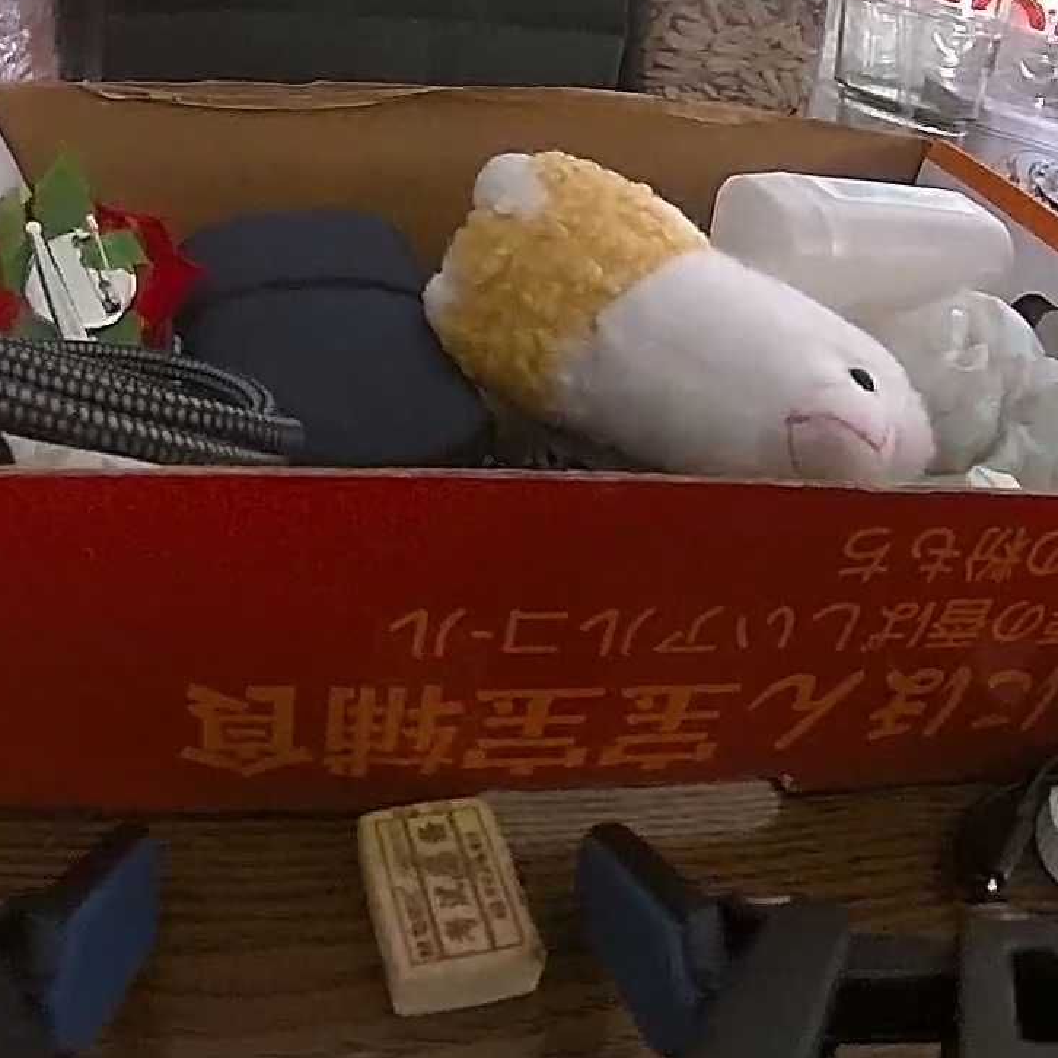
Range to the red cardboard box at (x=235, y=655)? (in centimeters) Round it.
15

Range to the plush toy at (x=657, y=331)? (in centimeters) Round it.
22

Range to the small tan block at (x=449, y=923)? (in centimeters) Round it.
15

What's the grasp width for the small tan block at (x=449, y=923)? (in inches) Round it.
1

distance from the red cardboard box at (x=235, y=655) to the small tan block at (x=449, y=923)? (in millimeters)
50

